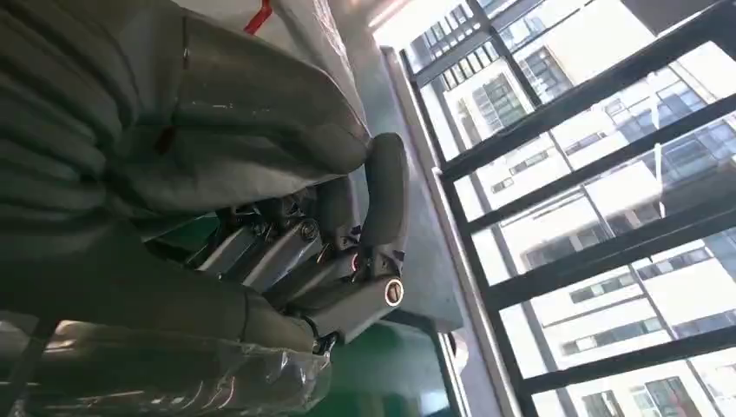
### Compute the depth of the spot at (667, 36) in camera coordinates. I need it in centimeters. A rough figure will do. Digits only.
214

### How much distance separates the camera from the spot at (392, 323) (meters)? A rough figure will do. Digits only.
0.48

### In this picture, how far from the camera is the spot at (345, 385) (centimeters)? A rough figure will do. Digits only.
37

